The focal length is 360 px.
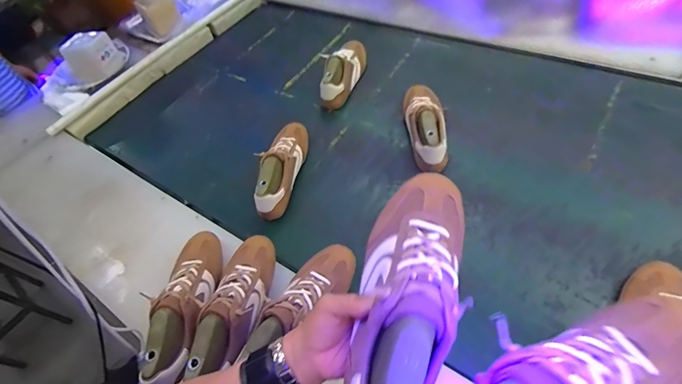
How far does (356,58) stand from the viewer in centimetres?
103.2

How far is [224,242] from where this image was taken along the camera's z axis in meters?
0.75

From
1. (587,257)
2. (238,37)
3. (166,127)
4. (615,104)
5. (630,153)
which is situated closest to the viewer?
(587,257)

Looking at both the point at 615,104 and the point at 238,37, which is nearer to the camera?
the point at 615,104

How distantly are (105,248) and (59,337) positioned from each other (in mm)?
1152

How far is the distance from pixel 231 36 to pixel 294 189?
0.79 meters

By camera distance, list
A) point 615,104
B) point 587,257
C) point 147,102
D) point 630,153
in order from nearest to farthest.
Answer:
point 587,257 < point 630,153 < point 615,104 < point 147,102

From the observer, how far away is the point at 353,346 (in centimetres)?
34.3

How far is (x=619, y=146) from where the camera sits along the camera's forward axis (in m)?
0.80

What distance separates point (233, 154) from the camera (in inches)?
39.62

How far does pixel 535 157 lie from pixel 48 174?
1.30 meters

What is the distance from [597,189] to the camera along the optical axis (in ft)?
2.43

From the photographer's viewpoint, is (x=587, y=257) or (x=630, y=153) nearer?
(x=587, y=257)

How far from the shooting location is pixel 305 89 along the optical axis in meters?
1.12

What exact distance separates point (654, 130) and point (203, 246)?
1.00 m

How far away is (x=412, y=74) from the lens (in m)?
1.00

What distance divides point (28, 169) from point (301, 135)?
80.5cm

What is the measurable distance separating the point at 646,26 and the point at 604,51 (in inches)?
3.71

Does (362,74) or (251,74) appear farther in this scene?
(251,74)

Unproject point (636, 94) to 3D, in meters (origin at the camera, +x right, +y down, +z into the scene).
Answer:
(0.720, -0.237, 0.875)

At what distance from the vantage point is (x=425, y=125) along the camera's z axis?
2.562 feet

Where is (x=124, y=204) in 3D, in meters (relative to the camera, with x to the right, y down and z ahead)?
(-0.518, 0.029, 0.842)

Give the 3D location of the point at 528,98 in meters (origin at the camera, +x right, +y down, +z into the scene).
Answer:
(0.471, -0.234, 0.899)
